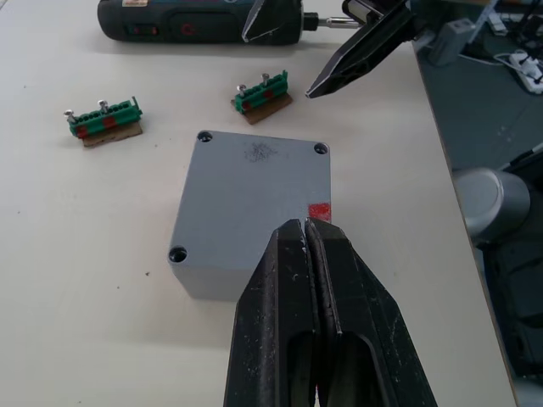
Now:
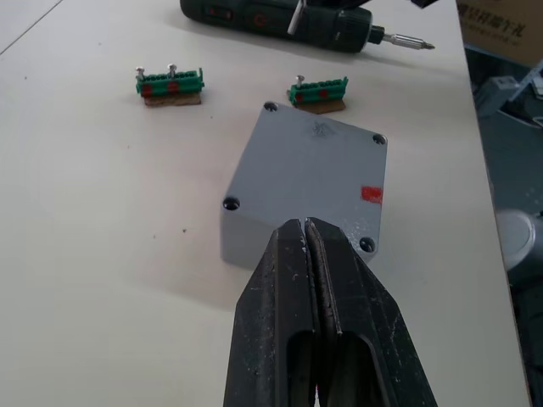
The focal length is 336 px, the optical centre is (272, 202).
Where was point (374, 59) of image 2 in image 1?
[314, 46]
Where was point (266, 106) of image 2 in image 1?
[200, 136]
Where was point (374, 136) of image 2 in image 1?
[316, 146]
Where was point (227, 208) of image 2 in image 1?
[174, 260]
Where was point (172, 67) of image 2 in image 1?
[103, 103]
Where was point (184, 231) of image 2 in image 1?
[147, 273]
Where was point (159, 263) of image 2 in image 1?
[127, 314]
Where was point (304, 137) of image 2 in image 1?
[243, 164]
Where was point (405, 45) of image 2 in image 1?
[343, 26]
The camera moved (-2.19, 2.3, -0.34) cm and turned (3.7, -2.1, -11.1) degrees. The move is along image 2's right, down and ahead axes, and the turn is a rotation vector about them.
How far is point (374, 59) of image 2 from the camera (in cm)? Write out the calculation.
In image 1: (314, 46)
Lens distortion: small
Corrected for the turn = (314, 46) rotated by (-3.7, 2.1, 11.1) degrees = (352, 82)
Disparity in y = 82 − 59 = 23 px
Pixels from centre = 82 − 202 = -120 px
Depth = (focal length × move down − pixels from centre × move ahead) / disparity = (336 × 2.3 − (-120) × (-0.34)) / 23 = (772.8 − 40.8) / 23 = 732 / 23 = 31.8 cm
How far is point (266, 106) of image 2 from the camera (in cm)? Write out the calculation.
In image 1: (200, 136)
Lens distortion: small
Corrected for the turn = (200, 136) rotated by (-3.7, 2.1, 11.1) degrees = (225, 147)
Disparity in x = 225 − 266 = -41 px
Pixels from centre = 225 − 272 = -47 px
Depth = (focal length × move right − pixels from centre × move ahead) / disparity = (336 × (-2.19) − (-47) × (-0.34)) / (-41) = (-735.84 − 15.98) / (-41) = -751.82 / (-41) = 18.3 cm
